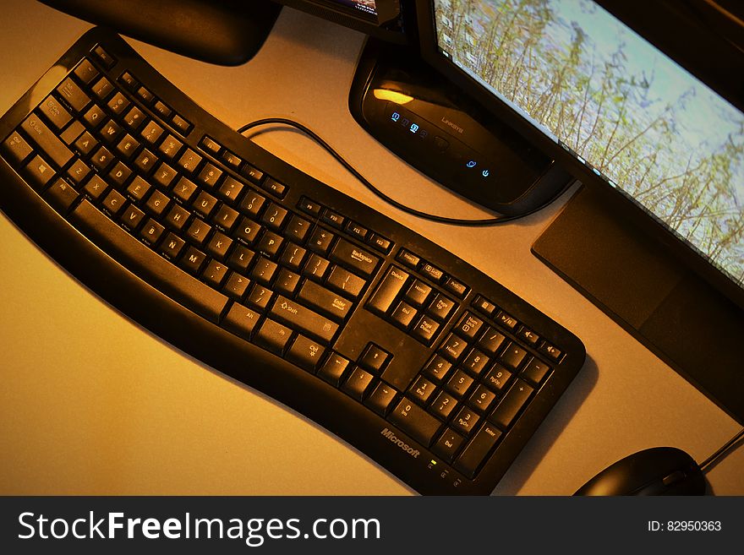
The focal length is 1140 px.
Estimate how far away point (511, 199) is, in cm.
87.4
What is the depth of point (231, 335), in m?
0.843
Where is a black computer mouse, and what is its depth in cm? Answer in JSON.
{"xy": [648, 476], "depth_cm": 80.7}
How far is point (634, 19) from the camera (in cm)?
64.0
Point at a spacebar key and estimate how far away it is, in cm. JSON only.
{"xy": [147, 263], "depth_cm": 85.3}
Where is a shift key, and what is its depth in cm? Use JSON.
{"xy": [46, 140], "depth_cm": 86.9}
